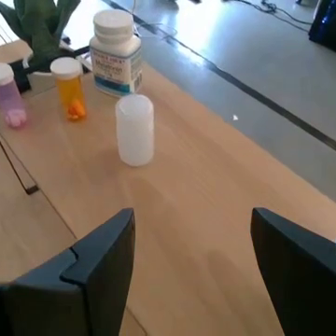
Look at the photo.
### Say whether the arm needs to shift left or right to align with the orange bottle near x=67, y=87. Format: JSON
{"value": "left"}

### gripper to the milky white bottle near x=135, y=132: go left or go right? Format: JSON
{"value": "left"}

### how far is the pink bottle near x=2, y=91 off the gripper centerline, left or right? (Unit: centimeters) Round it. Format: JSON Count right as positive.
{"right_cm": -16}

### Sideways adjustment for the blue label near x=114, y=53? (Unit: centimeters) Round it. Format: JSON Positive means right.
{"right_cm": -7}

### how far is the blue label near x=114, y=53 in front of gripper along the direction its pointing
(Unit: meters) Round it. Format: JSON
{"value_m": 0.23}

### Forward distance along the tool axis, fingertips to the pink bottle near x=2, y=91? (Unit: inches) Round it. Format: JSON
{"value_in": 7}

